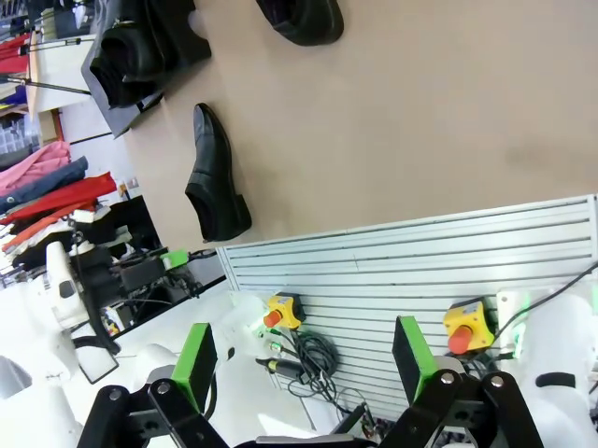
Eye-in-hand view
Question: How much distance separates the camera from the stand located at (x=173, y=52) (centimetres)? Digits only.
Answer: 52.9

Question: Depth check: is the spot at pixel (x=507, y=181) in front of the spot at pixel (x=210, y=220) from the camera's point of view?
Answer: yep

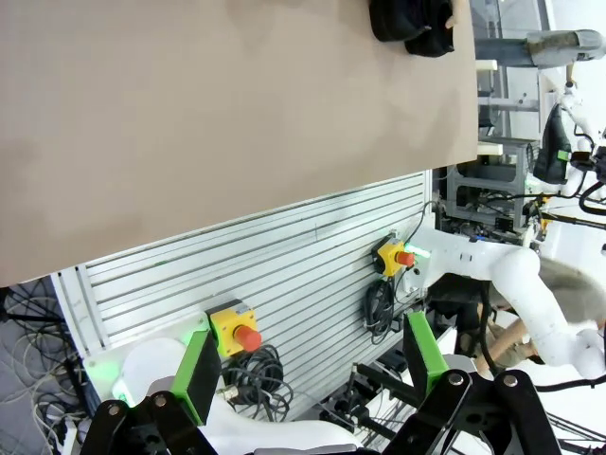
Question: How much distance separates the camera from the spot at pixel (x=226, y=42) (centimetres)? Digits only.
Answer: 38.4

Question: Depth check: is the yellow stop button located at (x=235, y=332) in front of the spot at pixel (x=47, y=363) from the camera's point of view?
Answer: yep

